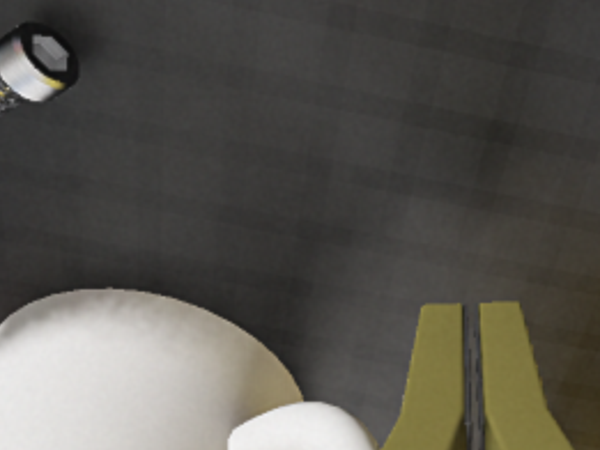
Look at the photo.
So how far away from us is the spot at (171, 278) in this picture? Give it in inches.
It's 7.0in away.
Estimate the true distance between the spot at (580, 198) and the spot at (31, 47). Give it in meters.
I'd say 0.098m.
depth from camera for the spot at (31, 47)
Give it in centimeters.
I'd estimate 13.9cm.
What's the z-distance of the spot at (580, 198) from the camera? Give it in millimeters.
The depth is 146mm.
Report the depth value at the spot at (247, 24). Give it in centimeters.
It's roughly 13.8cm from the lens.
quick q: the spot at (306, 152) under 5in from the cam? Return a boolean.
False
